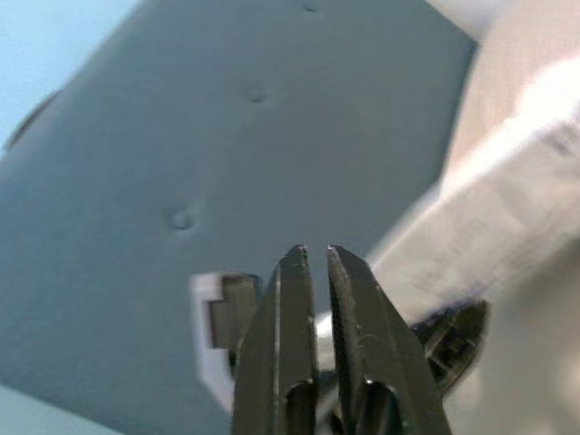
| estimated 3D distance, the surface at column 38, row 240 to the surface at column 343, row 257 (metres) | 0.44 |
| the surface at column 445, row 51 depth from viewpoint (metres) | 0.83 |
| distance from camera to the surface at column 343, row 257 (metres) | 0.10 |
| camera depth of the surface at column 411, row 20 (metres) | 0.83 |
